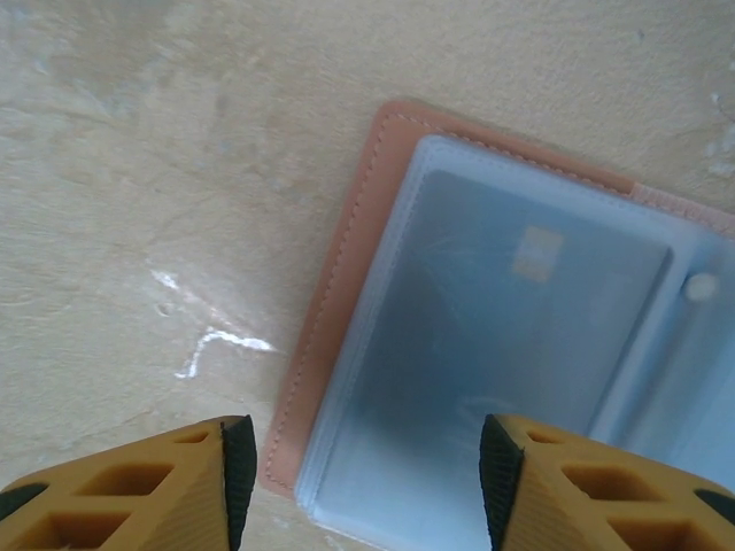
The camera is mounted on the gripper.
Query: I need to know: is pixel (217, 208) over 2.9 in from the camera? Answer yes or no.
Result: Yes.
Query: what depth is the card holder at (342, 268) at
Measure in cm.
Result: Roughly 11.1 cm.
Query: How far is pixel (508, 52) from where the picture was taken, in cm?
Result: Approximately 9.9 cm.
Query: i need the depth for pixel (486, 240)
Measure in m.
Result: The camera is 0.098 m from pixel (486, 240).
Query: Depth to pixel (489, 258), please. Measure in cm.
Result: 9.8 cm from the camera.
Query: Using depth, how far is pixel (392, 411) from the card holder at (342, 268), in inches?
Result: Straight line: 1.4 in.
